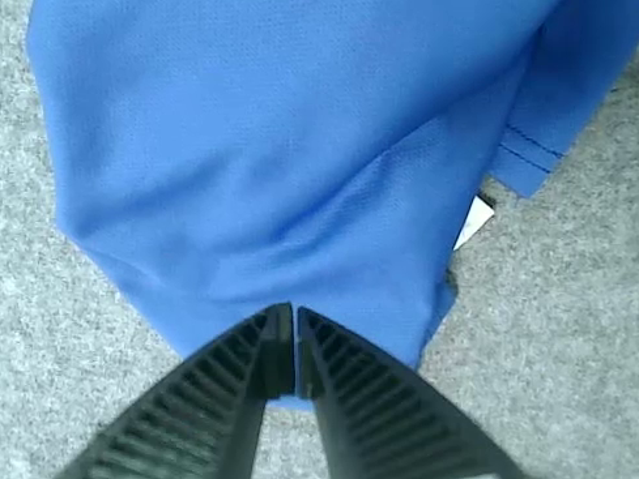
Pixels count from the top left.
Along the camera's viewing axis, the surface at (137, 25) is 17.9 cm out.
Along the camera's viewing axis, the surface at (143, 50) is 18.2 cm out.
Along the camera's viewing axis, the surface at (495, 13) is 17.1 cm out.
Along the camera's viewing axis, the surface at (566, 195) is 22.0 cm out.
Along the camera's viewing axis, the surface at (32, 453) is 30.6 cm out.
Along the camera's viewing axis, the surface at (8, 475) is 31.3 cm out.
